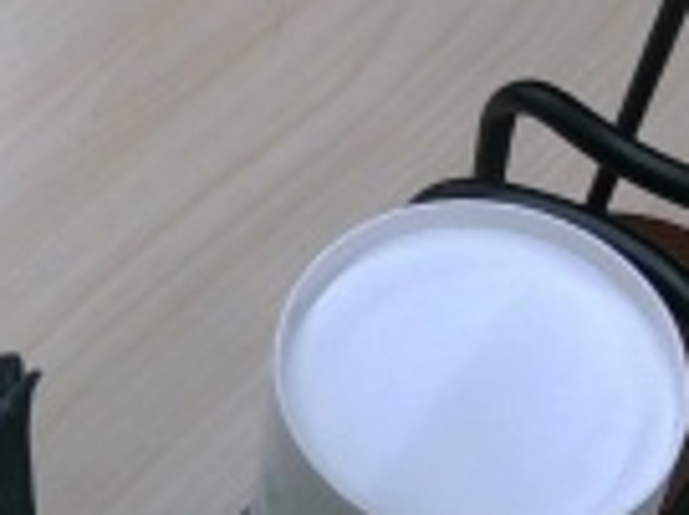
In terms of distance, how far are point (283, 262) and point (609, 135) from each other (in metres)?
0.156

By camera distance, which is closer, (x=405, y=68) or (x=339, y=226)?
(x=339, y=226)

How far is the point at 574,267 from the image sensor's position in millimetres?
153

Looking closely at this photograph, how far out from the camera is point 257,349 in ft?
1.018

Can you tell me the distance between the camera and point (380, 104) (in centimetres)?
36.8

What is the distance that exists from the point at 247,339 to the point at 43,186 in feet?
0.280

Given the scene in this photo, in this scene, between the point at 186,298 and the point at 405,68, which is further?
the point at 405,68

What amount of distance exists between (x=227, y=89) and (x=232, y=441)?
0.130 metres

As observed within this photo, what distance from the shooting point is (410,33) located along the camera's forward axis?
0.389m

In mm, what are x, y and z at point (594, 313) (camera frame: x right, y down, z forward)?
(33, 8, 149)

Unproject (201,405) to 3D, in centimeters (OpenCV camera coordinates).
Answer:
(-3.9, 4.1, 29.9)

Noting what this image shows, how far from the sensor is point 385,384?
5.52 inches

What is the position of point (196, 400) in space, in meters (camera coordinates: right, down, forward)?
(-0.041, 0.039, 0.300)

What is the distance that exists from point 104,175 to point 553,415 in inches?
9.26

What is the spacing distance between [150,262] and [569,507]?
0.707 feet

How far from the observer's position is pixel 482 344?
5.72 inches

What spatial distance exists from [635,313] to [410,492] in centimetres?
4.1

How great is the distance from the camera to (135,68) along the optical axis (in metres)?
0.375

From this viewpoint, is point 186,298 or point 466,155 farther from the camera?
point 466,155

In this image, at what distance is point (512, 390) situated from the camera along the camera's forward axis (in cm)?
14.1

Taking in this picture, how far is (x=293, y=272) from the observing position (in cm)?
32.6
